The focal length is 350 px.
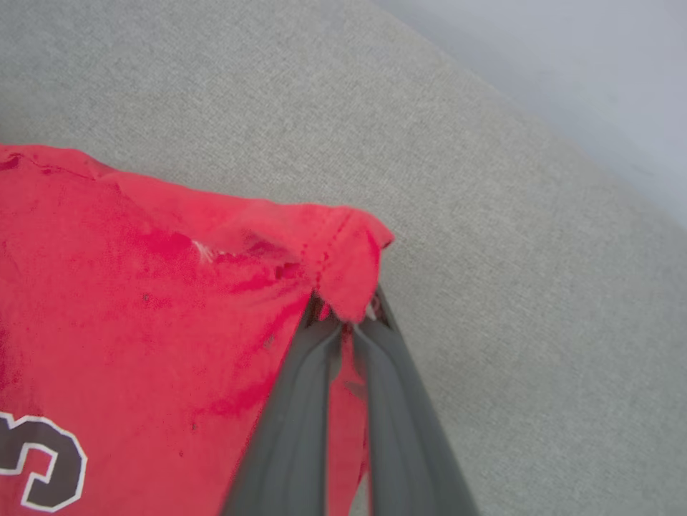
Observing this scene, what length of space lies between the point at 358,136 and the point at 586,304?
8.07 inches

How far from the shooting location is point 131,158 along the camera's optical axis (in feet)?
0.737

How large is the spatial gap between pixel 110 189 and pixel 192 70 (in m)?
0.104

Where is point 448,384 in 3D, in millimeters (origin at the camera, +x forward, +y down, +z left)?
(225, 81, -67)

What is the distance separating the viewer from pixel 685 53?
29.7cm

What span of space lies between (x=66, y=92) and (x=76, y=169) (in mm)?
66

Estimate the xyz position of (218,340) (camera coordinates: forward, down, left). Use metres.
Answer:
(0.195, 0.046, 0.070)

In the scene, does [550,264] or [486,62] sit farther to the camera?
[486,62]

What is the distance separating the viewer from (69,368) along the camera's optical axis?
0.189 m

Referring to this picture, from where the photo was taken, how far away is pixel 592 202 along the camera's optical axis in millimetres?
277

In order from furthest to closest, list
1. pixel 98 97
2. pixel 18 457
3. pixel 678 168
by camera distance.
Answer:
1. pixel 678 168
2. pixel 98 97
3. pixel 18 457

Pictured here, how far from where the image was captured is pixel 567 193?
274 mm

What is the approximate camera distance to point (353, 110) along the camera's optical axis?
25.6cm

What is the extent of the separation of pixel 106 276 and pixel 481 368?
0.237 metres

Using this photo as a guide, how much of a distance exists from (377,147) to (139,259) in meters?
0.171

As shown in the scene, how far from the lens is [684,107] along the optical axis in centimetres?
33.3

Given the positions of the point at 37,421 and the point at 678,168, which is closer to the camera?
the point at 37,421

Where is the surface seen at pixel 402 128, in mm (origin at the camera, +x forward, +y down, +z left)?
(259, -96, -43)

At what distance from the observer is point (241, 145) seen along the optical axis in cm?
23.6

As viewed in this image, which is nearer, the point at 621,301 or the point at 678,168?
the point at 621,301

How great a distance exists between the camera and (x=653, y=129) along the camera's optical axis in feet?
1.206

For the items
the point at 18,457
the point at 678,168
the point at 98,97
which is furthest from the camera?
the point at 678,168

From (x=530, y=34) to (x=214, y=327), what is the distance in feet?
1.378
